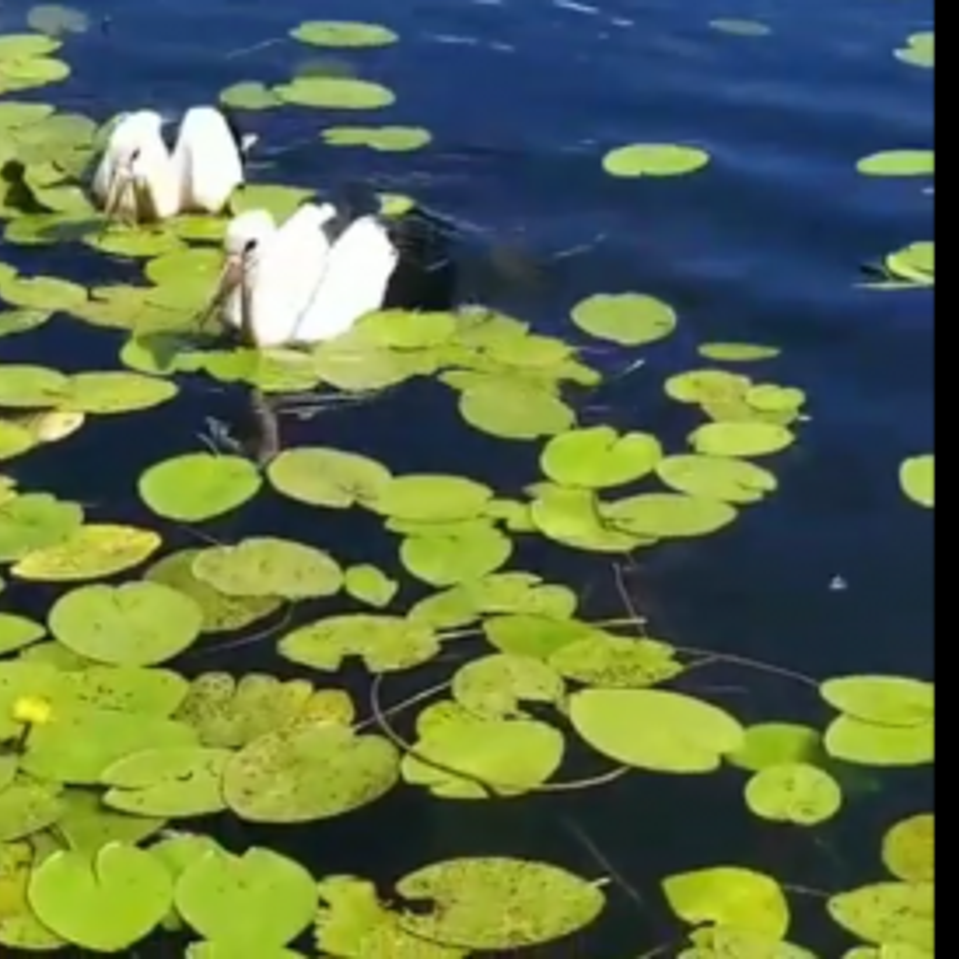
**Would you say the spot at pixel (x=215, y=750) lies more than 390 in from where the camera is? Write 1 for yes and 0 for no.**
0

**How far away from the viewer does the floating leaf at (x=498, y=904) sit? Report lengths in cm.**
Its depth is about 435.5 cm.

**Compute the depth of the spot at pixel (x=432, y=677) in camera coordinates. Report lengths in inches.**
Its depth is about 186.8 in.

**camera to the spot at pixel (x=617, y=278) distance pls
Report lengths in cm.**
It's about 592.5 cm away.

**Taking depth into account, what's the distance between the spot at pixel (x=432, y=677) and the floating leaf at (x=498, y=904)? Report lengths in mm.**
That's roughly 484 mm.

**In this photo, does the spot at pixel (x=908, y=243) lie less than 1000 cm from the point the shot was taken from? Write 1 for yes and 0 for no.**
1

